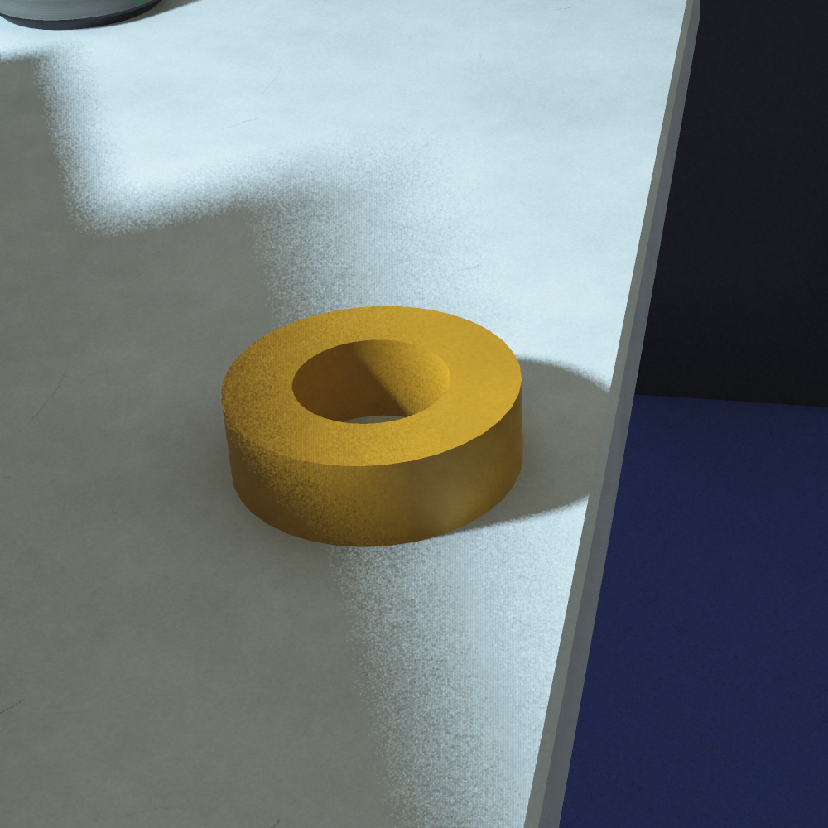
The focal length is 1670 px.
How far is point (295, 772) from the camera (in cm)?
27.3
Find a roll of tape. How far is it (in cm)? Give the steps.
Pixel: (373, 463)
Endpoints: (226, 434), (521, 418)
Size in the image = √((521 − 226)² + (434 − 418)²) = 295 px
Physical size ≈ 5.8 cm
Depth = focal length × physical size / size in the image = 1670 × 5.8 / 295 = 32.8 cm
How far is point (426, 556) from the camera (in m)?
0.319
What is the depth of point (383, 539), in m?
0.322
